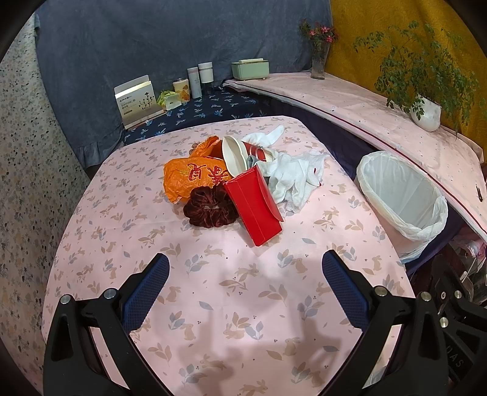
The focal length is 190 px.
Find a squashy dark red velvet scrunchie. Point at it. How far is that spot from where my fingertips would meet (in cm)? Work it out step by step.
Where the fingertips would meet: at (243, 246), depth ≈ 13.1 cm
Squashy dark red velvet scrunchie: at (208, 208), depth ≈ 27.1 cm
Forward = object depth − fingertip depth = 27.1 − 13.1 = 14.0 cm
Right of the fingertips ≈ -5.1 cm
Down from the fingertips ≈ -2.0 cm
Straight-line distance = √(forward² + right² + down²) = √(14.0² + (-5.1)² + (-2.0)²) = 15.0 cm
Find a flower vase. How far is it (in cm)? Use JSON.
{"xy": [320, 52], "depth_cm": 85.6}
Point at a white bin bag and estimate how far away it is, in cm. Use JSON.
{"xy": [389, 189], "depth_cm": 40.9}
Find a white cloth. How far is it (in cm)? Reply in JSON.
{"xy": [295, 176], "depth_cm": 29.4}
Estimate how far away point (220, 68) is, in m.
0.919
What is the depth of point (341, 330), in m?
0.158
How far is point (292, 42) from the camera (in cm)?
90.4
